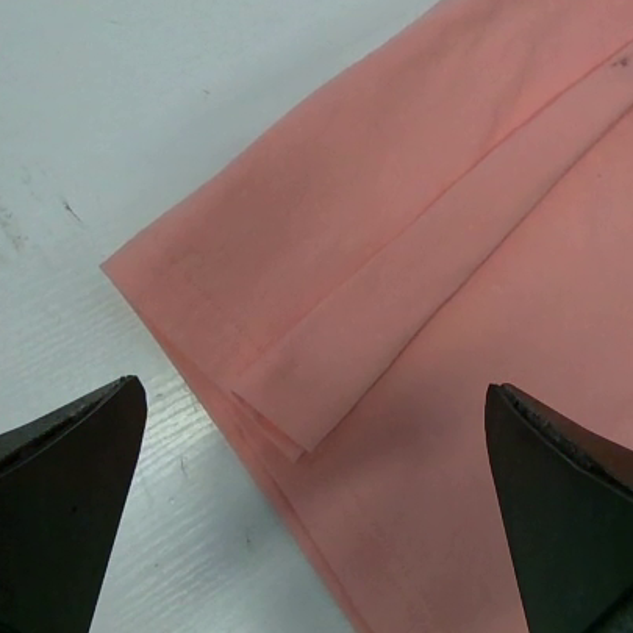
Is the pink cloth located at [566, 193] leftward or rightward of the gripper? Reply in plain English.
Answer: Easy: right.
How far ahead along the tool axis is the pink cloth from the TCP? Reply in plain English.
Answer: Estimated 0.141 m.
